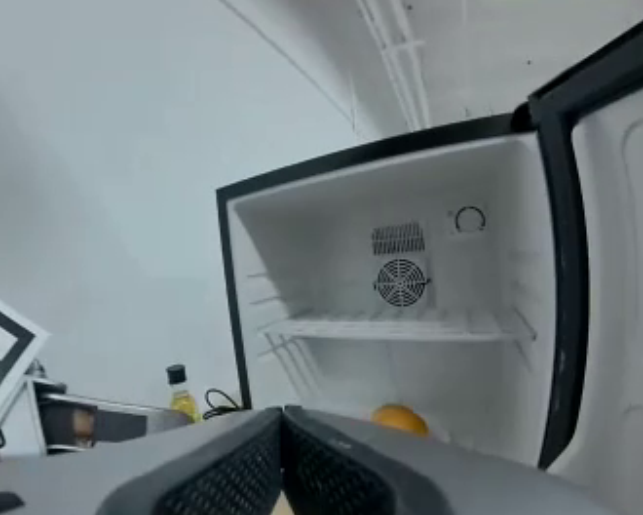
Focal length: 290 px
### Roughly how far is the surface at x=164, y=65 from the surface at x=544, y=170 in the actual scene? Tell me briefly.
It comes to 83.1 centimeters.

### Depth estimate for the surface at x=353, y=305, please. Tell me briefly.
Maybe 52.7 centimeters.

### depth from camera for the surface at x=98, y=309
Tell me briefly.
Close to 45.0 centimeters.

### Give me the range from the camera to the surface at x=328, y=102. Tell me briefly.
Around 170.8 centimeters.

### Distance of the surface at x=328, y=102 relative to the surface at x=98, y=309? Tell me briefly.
It's about 170.7 centimeters.

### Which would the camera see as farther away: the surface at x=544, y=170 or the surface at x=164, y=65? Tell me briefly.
That's the surface at x=164, y=65.

